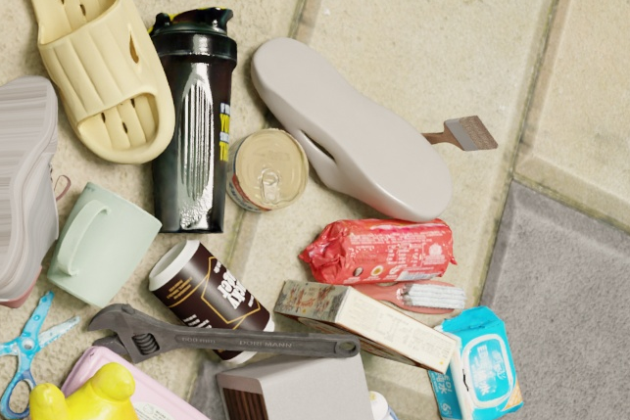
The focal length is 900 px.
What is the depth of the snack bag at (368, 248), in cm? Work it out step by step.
Edges: (299, 255), (453, 247)
Real span across the line of sight ≈ 17.3 cm
Apparent span = √((453 - 299)² + (255 - 247)²) = 154 px
Depth = focal length × real span / apparent span = 900 × 17.3 / 154 = 101.1 cm
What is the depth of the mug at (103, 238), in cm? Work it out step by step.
Edges: (127, 199), (72, 295)
Real span across the line of sight ≈ 10.6 cm
Apparent span = √((127 - 72)² + (295 - 199)²) = 111 px
Depth = focal length × real span / apparent span = 900 × 10.6 / 111 = 85.9 cm
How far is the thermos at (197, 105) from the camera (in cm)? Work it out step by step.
Edges: (194, 8), (197, 232)
Real span across the line of sight ≈ 22.8 cm
Apparent span = √((197 - 194)² + (232 - 8)²) = 224 px
Depth = focal length × real span / apparent span = 900 × 22.8 / 224 = 91.6 cm
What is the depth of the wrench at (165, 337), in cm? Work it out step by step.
Edges: (91, 319), (354, 356)
Real span across the line of sight ≈ 26.6 cm
Apparent span = √((354 - 91)² + (356 - 319)²) = 266 px
Depth = focal length × real span / apparent span = 900 × 26.6 / 266 = 90.0 cm
